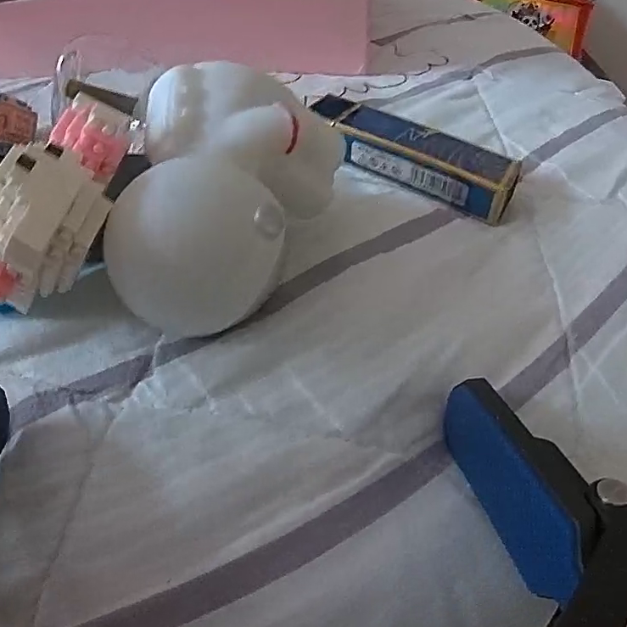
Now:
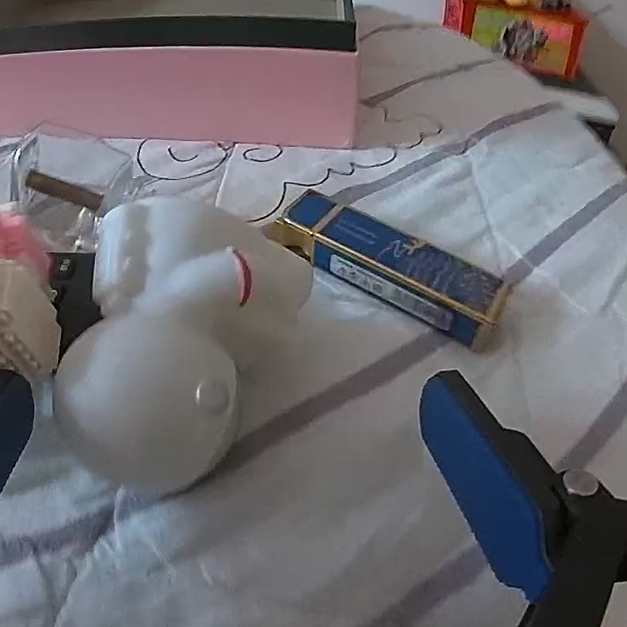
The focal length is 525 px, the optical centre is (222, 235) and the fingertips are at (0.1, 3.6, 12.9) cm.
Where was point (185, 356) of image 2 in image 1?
[240, 188]
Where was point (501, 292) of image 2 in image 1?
[512, 167]
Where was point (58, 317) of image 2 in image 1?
[103, 190]
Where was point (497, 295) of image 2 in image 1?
[509, 169]
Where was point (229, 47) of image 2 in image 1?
out of view
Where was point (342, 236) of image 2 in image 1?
[362, 124]
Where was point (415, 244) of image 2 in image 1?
[428, 132]
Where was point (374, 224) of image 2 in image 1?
[390, 117]
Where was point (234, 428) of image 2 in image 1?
[279, 271]
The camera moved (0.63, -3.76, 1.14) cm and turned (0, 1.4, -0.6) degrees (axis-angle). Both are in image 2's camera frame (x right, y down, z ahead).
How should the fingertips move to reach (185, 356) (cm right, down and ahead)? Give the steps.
Same point in image 1: (240, 188)
Lens distortion: small
Corrected for the turn = (240, 188) rotated by (0, -1.4, 0.6) degrees = (228, 188)
Disparity in y = 188 - 356 = -168 px
Pixels from centre = 188 - 235 = -47 px
Depth = (focal length * move down - pixels from centre * move ahead) / disparity = (525 * (-3.76) - (-47) * 1.14) / (-168) = (-1974 - (-53.58)) / (-168) = -1920.42 / (-168) = 11.4 cm
Right of the camera = (x - centre x) * depth / focal length = (185 - 222) * 11.4 / 525 = -0.8 cm
Down from the camera = (y - centre y) * depth / focal length = (356 - 235) * 11.4 / 525 = 2.6 cm
From the fingertips = (right, down, depth) - fingertips = (-0.8, 2.6, 11.4) - (0.1, 3.6, 12.9) = (-0.9, -1.0, -1.5) cm
Is that point where the fingertips would close? maybe
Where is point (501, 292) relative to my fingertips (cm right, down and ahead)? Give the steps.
Same point in image 1: (512, 167)
Lens distortion: too large to triangulate
Depth: about 14.0 cm
Right of the camera: about 8.3 cm
Down from the camera: about 1.7 cm
From the fingertips = (right, down, depth) - fingertips = (8.3, 1.7, 14.0) - (0.1, 3.6, 12.9) = (8.2, -1.9, 1.1) cm
Is that point where the fingertips would close? no
